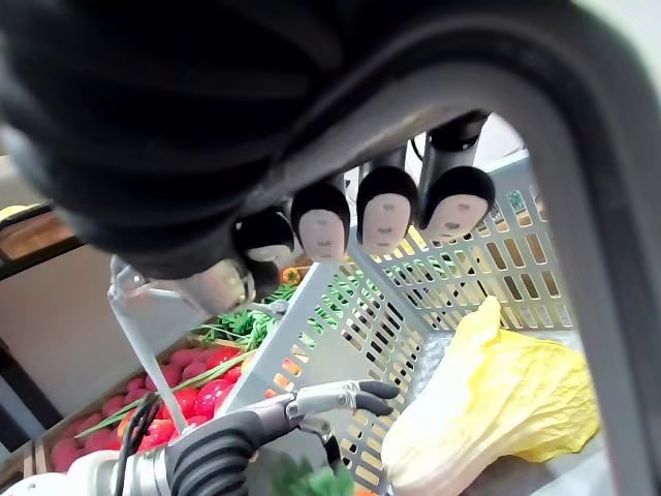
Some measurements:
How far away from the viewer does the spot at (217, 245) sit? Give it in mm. 81
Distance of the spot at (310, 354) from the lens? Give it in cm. 33.1
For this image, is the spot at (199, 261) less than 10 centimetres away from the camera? yes
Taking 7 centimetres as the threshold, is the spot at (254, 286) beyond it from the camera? yes
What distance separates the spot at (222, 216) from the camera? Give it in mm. 75
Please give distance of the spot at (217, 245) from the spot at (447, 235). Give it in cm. 7.5
